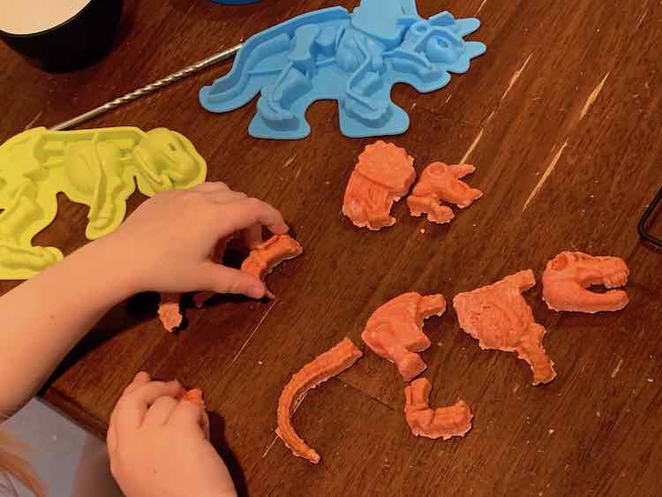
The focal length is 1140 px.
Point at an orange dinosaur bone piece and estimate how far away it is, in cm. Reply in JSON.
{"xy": [306, 384], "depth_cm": 63.2}
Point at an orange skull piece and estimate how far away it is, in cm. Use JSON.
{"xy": [580, 278], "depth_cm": 63.1}
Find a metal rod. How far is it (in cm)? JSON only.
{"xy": [149, 87], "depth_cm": 74.4}
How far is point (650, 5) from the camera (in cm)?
71.0
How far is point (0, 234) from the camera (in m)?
0.70
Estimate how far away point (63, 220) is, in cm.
71.4
